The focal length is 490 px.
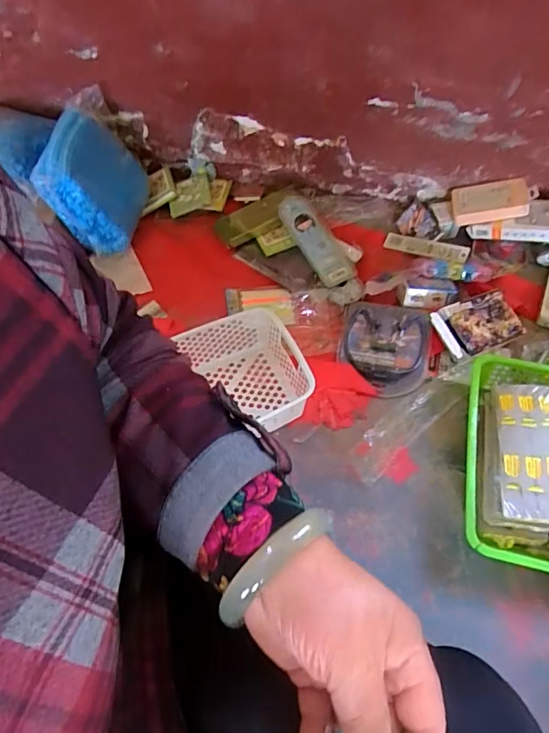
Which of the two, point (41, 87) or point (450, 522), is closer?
point (450, 522)

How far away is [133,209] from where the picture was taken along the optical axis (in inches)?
40.55

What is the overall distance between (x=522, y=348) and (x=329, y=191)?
0.496 m

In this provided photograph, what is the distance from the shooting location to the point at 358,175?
1.000 meters

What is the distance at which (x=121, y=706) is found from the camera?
0.960 ft

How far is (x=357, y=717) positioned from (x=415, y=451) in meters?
0.629

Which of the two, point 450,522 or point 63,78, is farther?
point 63,78

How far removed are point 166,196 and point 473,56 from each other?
60.9 cm

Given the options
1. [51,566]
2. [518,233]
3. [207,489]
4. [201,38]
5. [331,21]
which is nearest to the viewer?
[51,566]

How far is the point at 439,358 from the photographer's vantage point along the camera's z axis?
0.888m

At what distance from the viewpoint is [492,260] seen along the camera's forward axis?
1004 mm

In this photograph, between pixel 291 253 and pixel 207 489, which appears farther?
pixel 291 253

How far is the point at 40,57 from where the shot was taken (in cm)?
94.8

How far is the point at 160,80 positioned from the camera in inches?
35.34

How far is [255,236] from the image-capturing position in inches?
39.26

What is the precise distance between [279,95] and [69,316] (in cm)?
82.8

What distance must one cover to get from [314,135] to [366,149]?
0.342 feet

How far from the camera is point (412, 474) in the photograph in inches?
31.44

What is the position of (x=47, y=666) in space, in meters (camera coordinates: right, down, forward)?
(-0.084, 0.111, 0.183)

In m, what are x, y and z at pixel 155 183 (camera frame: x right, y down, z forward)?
(-0.260, -0.399, 1.077)

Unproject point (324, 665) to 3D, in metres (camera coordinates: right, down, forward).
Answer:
(0.022, 0.130, 0.215)

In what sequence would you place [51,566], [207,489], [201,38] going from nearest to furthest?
[51,566] < [207,489] < [201,38]

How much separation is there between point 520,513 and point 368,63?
73.0 centimetres
